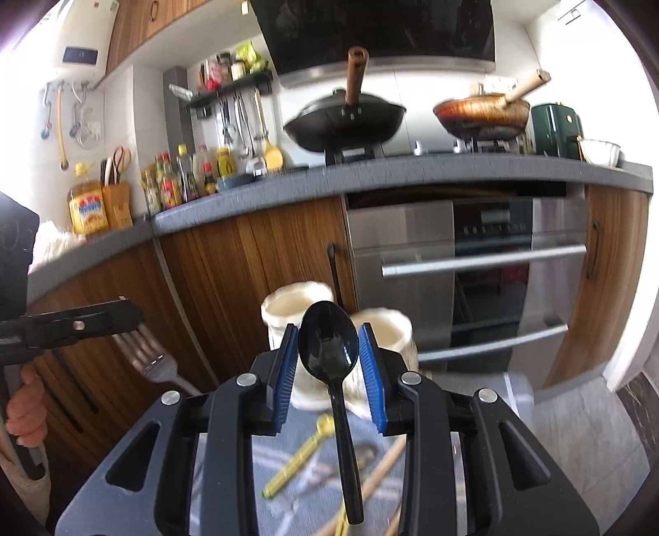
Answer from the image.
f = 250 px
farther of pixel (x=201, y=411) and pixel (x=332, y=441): pixel (x=332, y=441)
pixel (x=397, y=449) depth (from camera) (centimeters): 22
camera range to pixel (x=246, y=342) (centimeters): 61
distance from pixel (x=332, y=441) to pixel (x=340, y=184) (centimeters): 38
